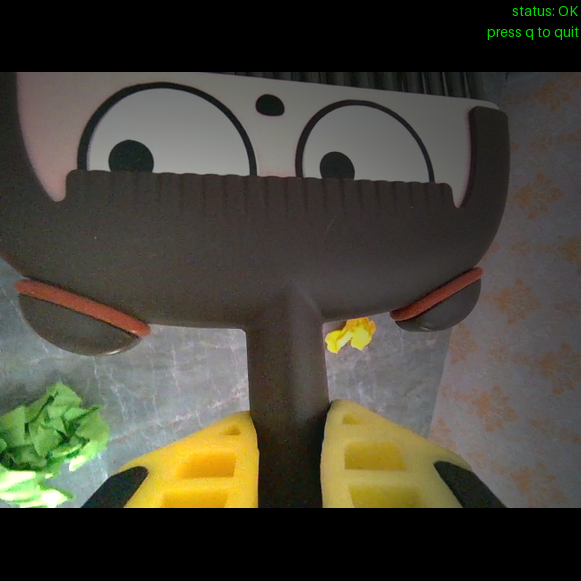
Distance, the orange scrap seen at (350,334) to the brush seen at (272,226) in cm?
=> 24.0 cm.
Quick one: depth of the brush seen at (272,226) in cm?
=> 8.4 cm.
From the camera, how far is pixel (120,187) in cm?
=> 7.7 cm.
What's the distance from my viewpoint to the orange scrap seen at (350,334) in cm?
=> 31.0 cm.
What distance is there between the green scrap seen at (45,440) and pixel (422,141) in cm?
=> 20.6 cm.
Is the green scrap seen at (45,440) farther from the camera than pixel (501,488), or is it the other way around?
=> Pixel (501,488).
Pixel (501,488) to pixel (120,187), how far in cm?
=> 54.7 cm.
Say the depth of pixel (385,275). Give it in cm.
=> 9.1 cm.
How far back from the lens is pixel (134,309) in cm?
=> 8.0 cm.
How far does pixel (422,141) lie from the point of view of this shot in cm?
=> 10.1 cm.
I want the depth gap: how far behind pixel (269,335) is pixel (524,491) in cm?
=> 34.0 cm.
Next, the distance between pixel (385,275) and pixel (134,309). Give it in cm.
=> 6.1 cm.
